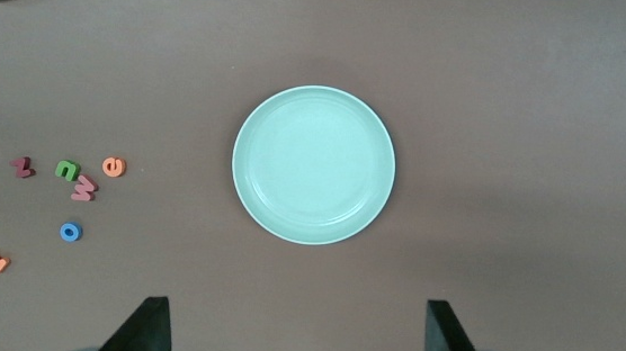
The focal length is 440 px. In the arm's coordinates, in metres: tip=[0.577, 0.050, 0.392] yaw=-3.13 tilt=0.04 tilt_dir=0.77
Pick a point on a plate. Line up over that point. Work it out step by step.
Plate: at (313, 155)
Where the gripper would land: (327, 154)
Error right in the image ≈ -0.018 m
Error up in the image ≈ -0.002 m
Image right, in the arm's axes = (cos(yaw), sin(yaw)) = (cos(-3.13), sin(-3.13)) = (-1.000, -0.012)
Image up, in the arm's axes = (-sin(yaw), cos(yaw)) = (0.012, -1.000)
Move = error right × image right + error up × image up = -0.018 × (-1.000, -0.012) + (-0.002) × (0.012, -1.000) = (0.018, 0.002) m
Goal = tip + move = (0.577, 0.050) + (0.018, 0.002) = (0.595, 0.052) m
Distance to move = √(0.018² + 0.002²) = 0.018 m
Lined up already (within 0.02 m)? 0.018 < 0.02, so yes
